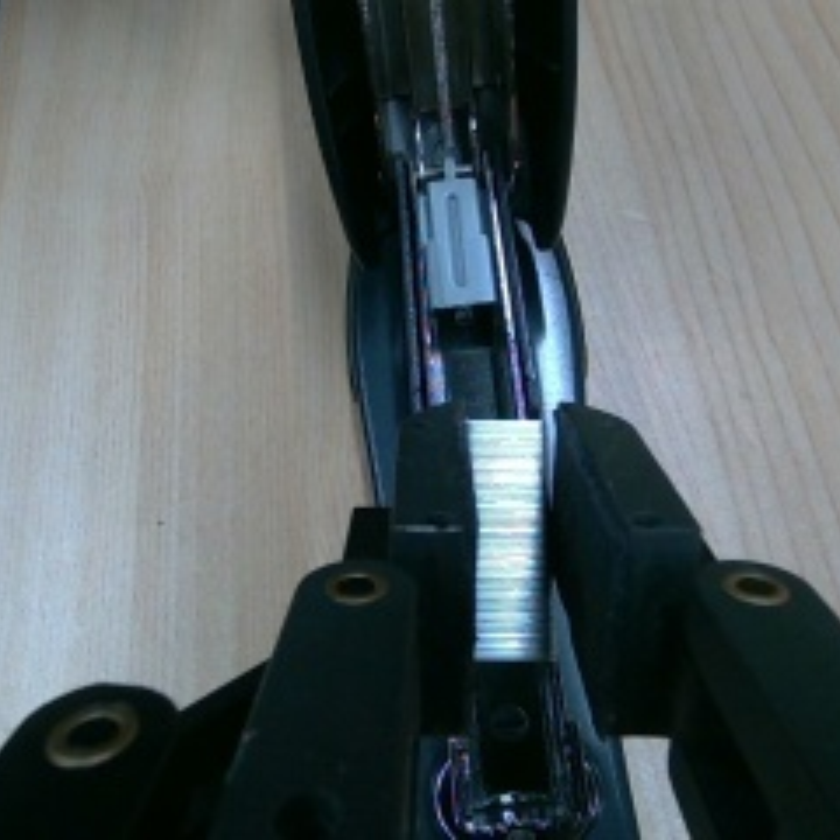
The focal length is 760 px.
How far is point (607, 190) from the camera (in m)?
0.20
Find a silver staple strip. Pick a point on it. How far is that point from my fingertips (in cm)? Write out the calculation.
Where the fingertips would meet: pixel (503, 463), depth ~ 11.2 cm
Silver staple strip: pixel (509, 460), depth ~ 10.4 cm
Forward = object depth - fingertip depth = 10.4 - 11.2 = -0.8 cm
Right of the fingertips ~ 0.0 cm
Down from the fingertips ~ -0.1 cm
Straight-line distance = sqrt(forward**2 + right**2 + down**2) = sqrt((-0.8)**2 + 0.0**2 + (-0.1)**2) = 0.8 cm
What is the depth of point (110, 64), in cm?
23.1
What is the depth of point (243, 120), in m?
0.22
